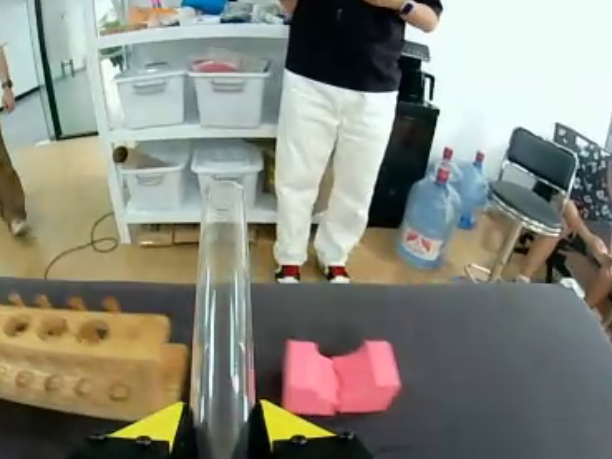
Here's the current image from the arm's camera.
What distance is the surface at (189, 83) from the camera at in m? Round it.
Approximately 1.3 m
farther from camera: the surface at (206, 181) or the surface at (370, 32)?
The surface at (206, 181)
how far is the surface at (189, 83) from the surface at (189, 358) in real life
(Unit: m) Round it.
Approximately 1.3 m
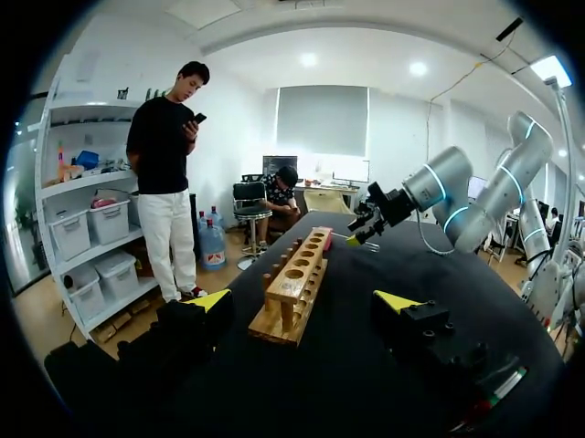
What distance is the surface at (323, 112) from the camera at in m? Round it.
Approximately 2.6 m
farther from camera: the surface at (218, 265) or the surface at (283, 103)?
The surface at (283, 103)
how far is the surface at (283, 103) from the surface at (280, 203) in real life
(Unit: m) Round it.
Approximately 1.9 m
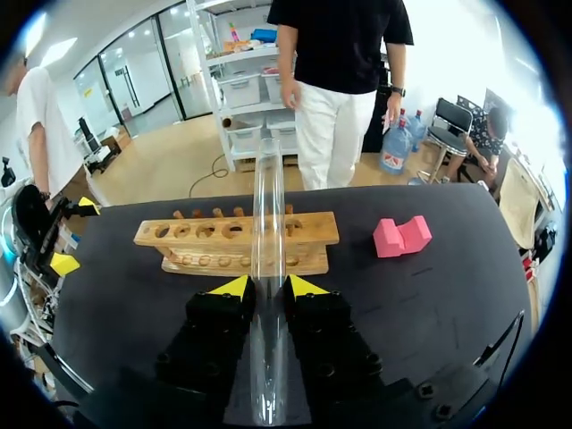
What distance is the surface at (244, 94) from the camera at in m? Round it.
Approximately 1.1 m
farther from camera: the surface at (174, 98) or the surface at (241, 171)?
The surface at (174, 98)
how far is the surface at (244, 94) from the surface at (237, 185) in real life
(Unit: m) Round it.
Approximately 0.7 m
